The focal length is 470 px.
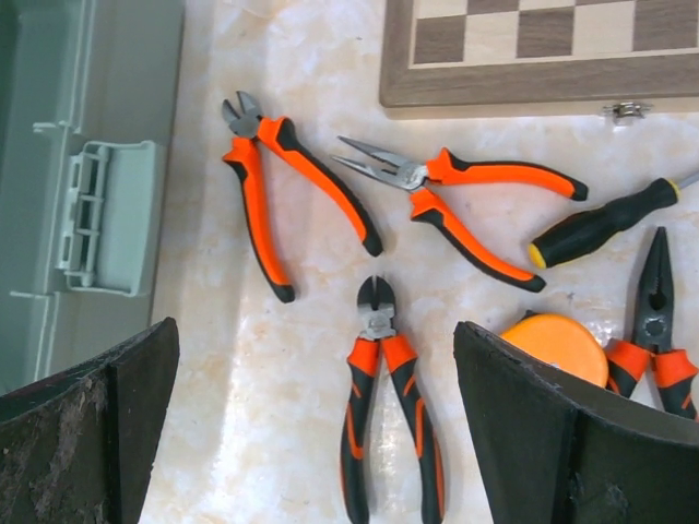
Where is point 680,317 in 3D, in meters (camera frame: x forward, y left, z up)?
(0.275, -0.189, -0.032)

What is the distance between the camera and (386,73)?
0.309 meters

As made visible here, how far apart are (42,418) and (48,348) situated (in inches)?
8.75

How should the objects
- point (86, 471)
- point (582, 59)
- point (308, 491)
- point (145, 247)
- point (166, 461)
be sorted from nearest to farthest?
point (86, 471) < point (145, 247) < point (582, 59) < point (308, 491) < point (166, 461)

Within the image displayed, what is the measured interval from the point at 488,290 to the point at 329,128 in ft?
0.522

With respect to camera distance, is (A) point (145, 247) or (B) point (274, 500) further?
(B) point (274, 500)

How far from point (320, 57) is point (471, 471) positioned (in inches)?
11.94

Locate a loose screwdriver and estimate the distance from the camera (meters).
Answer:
(601, 224), 0.270 meters

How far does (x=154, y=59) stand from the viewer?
339 millimetres

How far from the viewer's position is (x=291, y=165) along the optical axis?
13.69 inches

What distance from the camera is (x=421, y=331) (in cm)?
31.3

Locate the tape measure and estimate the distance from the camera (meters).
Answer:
(546, 344), 0.273 meters

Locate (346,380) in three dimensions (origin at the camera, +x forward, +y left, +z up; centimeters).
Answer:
(32.3, 0.2, -8.1)

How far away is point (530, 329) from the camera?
276 millimetres

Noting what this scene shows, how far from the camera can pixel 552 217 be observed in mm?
298

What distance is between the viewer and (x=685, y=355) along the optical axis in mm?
260

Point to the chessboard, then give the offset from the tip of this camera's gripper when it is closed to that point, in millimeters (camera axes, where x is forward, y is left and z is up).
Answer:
[585, 44], offset (130, -148, 148)

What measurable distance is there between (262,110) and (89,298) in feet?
0.600

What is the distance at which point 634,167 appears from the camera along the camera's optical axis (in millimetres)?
289
